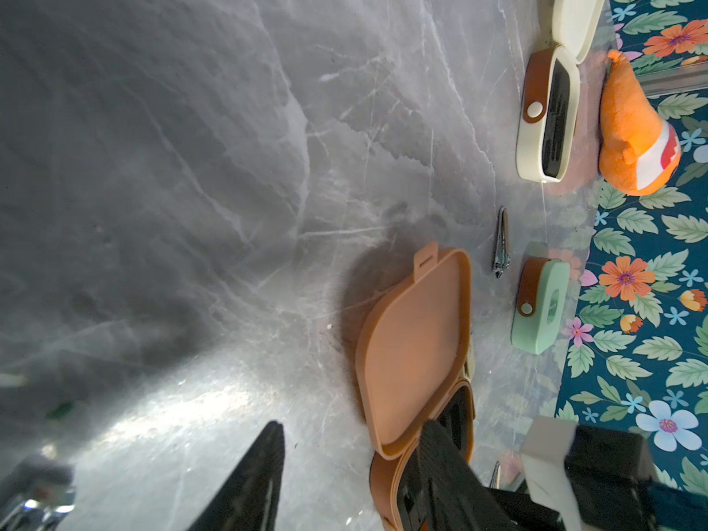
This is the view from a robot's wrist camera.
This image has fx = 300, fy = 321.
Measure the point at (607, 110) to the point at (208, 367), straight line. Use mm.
634
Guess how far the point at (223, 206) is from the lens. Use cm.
10.7
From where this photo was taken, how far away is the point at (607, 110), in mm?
464
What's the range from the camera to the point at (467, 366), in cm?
25.7
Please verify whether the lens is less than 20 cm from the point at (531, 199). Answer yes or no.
No.
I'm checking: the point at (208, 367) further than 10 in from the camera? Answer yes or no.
No.
